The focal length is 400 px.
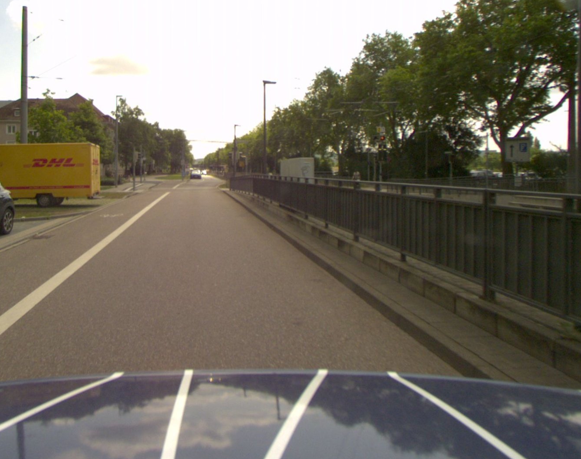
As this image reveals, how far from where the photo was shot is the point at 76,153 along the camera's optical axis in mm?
15053

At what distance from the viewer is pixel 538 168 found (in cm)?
3575

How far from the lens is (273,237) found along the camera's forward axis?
9.93 m

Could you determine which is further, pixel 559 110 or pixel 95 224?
pixel 559 110

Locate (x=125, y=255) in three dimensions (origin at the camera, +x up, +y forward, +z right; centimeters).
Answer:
(-56, 747, -326)

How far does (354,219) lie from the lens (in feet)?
22.1

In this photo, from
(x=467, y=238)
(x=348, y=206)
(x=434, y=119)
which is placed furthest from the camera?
(x=434, y=119)

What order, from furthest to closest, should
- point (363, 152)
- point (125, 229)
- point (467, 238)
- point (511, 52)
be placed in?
point (363, 152), point (511, 52), point (125, 229), point (467, 238)

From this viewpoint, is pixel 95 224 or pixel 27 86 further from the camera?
pixel 27 86

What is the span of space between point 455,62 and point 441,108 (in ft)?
21.9

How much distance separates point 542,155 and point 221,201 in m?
27.2

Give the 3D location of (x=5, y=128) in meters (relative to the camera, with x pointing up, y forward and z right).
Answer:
(16.39, 55.79, -47.37)

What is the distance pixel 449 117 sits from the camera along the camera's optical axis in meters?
40.0

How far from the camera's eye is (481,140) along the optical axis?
4535 cm

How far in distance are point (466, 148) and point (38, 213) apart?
4193cm

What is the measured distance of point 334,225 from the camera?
25.1ft

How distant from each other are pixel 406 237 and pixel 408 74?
39.8 meters

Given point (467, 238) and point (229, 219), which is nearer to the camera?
point (467, 238)

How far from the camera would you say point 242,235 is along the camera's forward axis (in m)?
10.3

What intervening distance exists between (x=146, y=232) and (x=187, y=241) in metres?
1.63

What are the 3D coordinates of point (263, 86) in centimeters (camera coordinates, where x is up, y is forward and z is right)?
(556, 1513, -107)

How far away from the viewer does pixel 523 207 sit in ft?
62.1

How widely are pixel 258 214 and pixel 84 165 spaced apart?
8061 mm
